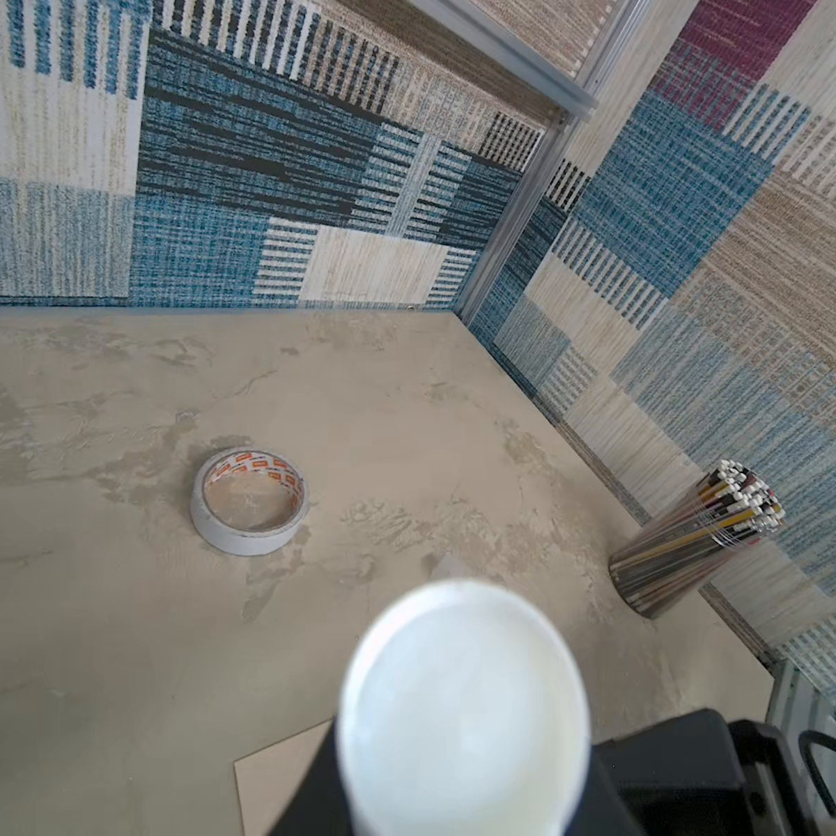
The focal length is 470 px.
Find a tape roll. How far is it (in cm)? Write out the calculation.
Pixel: (244, 460)
Opposite edges: (241, 555), (257, 449)
Apparent size = sqrt((257 - 241)^2 + (555 - 449)^2) = 107 px
Real size ≈ 9.3 cm
Depth = focal length * real size / apparent size = 470 * 9.3 / 107 = 40.9 cm
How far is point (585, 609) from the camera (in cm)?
52.3
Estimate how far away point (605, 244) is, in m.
0.744
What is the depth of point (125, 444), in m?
0.394
